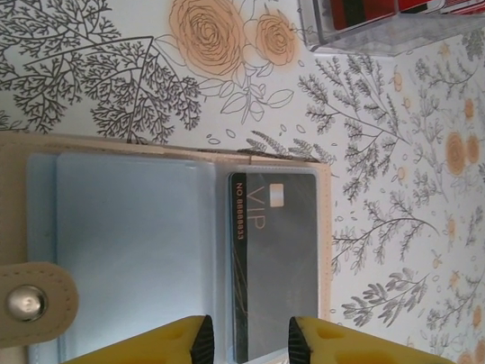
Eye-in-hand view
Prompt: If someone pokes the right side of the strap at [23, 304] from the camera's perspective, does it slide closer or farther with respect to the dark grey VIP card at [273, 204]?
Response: farther

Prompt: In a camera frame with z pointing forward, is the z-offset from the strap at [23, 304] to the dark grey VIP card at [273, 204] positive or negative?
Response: positive

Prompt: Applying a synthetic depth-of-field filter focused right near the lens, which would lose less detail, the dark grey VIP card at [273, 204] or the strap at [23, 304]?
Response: the strap

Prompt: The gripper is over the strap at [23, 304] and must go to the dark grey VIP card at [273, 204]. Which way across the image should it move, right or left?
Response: right

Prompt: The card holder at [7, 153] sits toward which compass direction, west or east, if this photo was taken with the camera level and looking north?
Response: west

